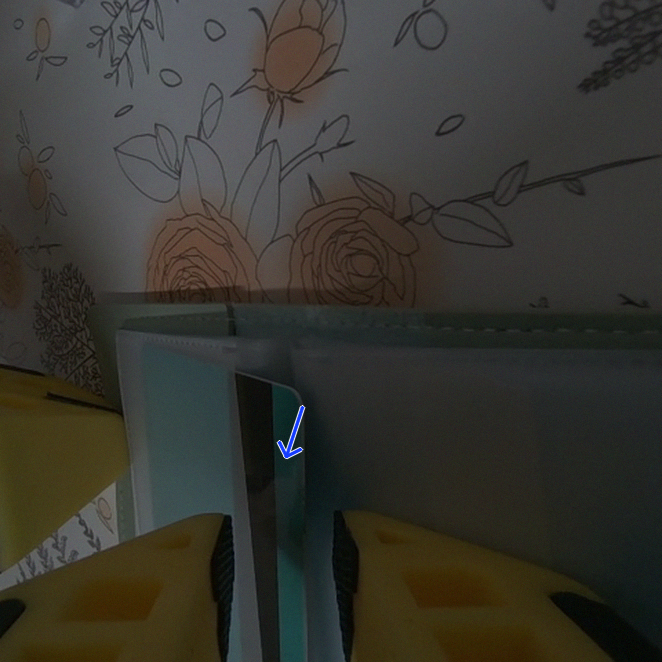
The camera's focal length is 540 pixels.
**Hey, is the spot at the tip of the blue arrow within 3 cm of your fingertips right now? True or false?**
true

